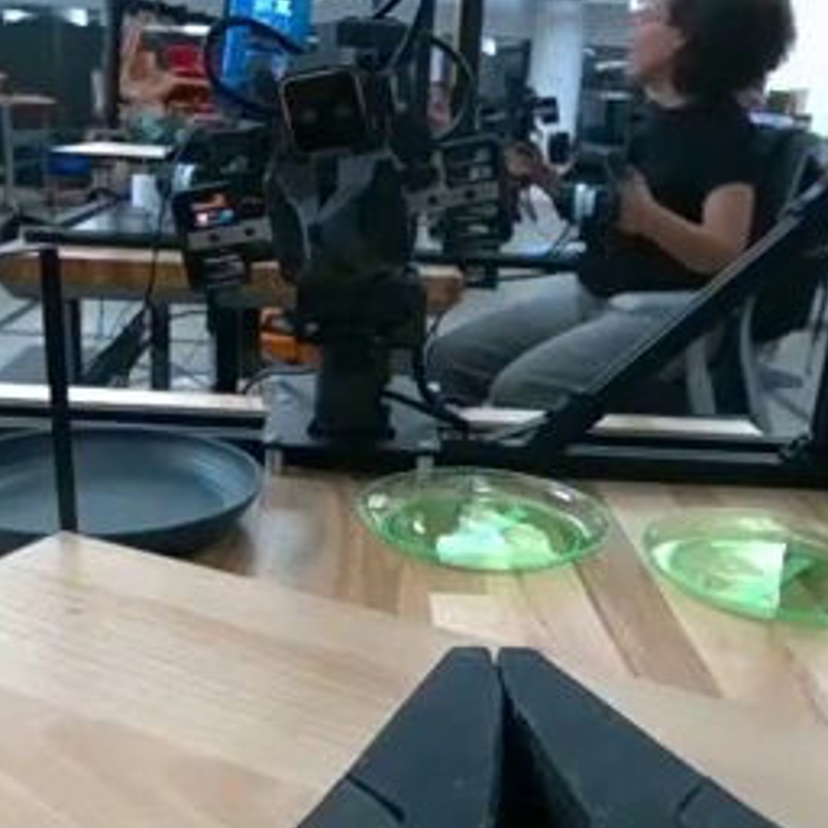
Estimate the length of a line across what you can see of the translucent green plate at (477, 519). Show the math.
Real size ≈ 16.8 cm
Opposite edges: (363, 520), (609, 520)
Apparent size = 609 − 363 = 246 px
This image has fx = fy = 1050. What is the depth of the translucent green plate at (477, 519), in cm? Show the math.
Depth = focal length × real size / apparent size = 1050 × 16.8 / 246 = 71.7 cm
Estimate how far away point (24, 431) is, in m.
0.778
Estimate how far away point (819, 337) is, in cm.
88.9
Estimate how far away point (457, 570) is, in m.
0.630
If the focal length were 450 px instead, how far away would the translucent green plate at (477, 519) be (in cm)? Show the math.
Depth = focal length × real size / apparent size = 450 × 16.8 / 246 = 30.7 cm
